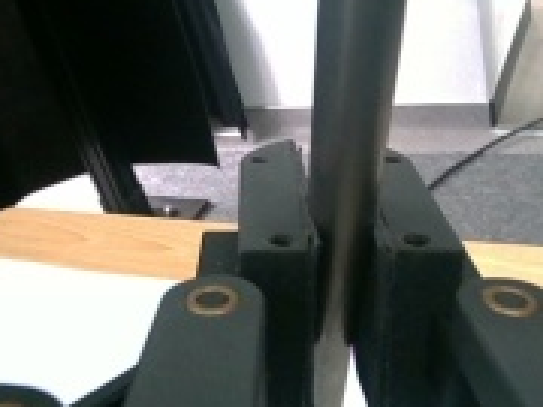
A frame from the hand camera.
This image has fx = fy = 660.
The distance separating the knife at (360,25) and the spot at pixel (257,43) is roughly 75.4 inches.
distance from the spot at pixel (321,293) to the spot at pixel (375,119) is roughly 1.0 inches
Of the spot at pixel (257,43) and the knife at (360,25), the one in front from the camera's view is the knife at (360,25).
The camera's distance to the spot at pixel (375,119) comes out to 3.1 inches.
